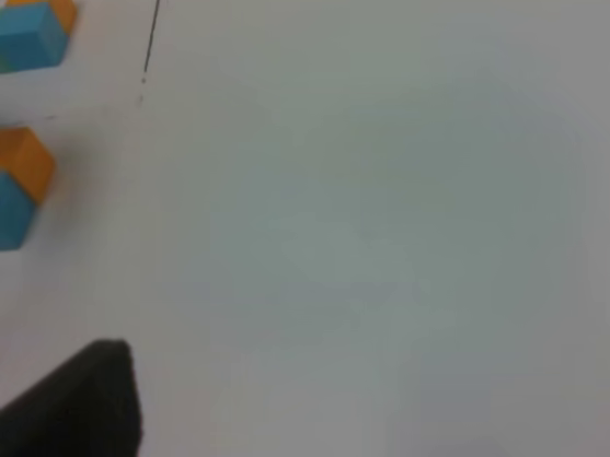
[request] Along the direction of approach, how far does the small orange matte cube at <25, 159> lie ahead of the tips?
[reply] About 306 millimeters.
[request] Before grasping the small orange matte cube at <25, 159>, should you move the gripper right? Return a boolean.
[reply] False
